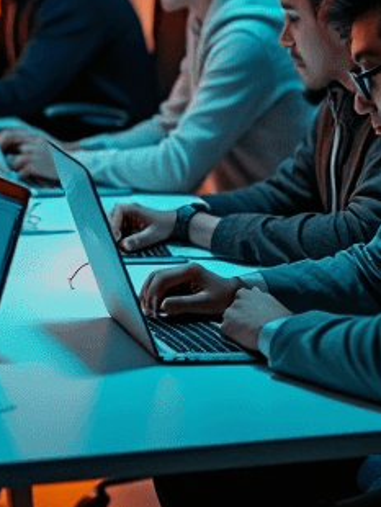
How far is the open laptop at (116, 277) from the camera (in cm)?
247.3
